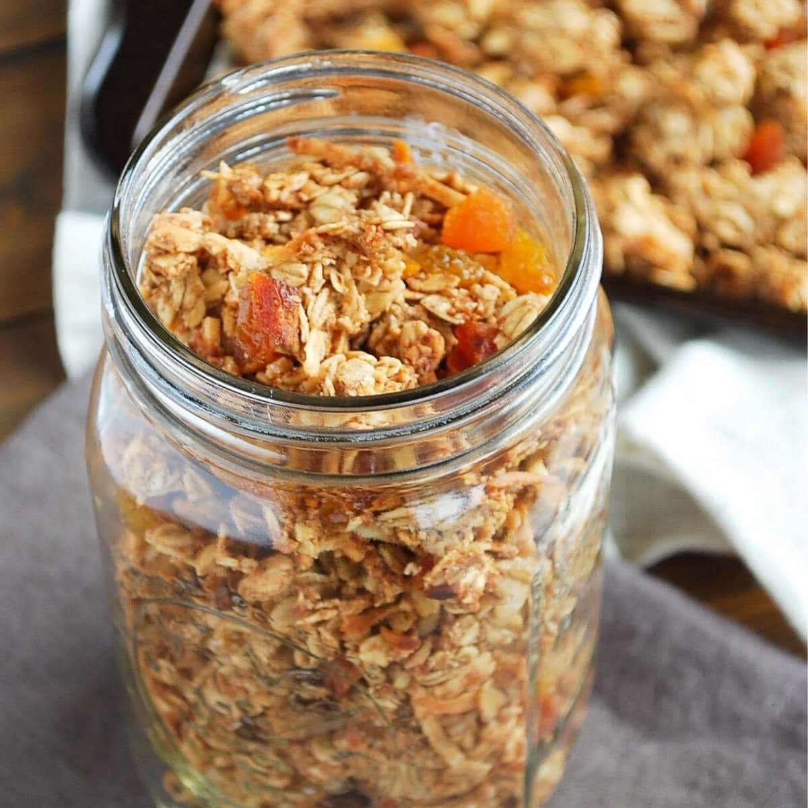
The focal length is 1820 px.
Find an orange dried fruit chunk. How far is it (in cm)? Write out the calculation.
Position in the image: (266, 319)
Endpoints: (261, 362), (273, 278)
Span in the image = √((273 - 261)² + (362 - 278)²) = 85 px
Actual span ≈ 1.4 cm
Distance from the camera = focal length × actual span / span in the image = 1820 × 1.4 / 85 = 30.0 cm
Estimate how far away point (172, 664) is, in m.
0.344
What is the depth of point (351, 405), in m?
0.281
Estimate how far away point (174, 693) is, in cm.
35.0
